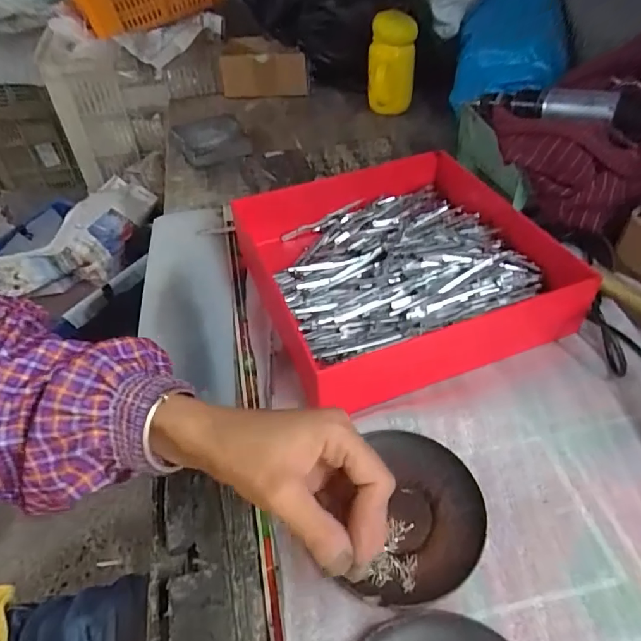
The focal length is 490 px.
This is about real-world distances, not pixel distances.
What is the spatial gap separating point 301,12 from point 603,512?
88.1 cm

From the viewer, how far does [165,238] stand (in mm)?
592

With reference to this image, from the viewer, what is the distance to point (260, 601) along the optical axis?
311 mm

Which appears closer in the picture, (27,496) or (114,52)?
(27,496)

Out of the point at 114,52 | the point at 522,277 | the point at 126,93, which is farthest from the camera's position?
the point at 126,93

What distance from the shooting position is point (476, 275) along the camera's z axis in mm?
465

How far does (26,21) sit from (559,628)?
5.681 feet

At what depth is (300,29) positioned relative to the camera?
87.7cm

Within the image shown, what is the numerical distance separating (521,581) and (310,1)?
88.9cm

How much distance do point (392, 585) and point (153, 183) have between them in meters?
1.112

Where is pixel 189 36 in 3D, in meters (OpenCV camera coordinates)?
(-0.314, -0.681, 1.172)

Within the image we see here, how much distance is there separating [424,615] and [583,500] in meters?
0.143

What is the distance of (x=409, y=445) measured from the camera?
1.205ft

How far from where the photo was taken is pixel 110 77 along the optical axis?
1119 millimetres

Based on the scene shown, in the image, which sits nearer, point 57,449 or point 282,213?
point 57,449

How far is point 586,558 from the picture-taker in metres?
0.318

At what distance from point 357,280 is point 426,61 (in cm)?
65.8

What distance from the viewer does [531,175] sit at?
1.663 feet

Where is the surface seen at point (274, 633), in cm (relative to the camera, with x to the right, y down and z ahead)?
(-2.8, 19.1, 29.9)

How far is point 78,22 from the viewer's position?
1.232 metres

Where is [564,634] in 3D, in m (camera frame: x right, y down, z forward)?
(0.145, 0.186, 0.290)

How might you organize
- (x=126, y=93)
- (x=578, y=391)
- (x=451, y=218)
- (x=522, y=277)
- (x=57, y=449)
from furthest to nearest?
(x=126, y=93), (x=451, y=218), (x=522, y=277), (x=578, y=391), (x=57, y=449)

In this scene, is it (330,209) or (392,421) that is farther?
(330,209)
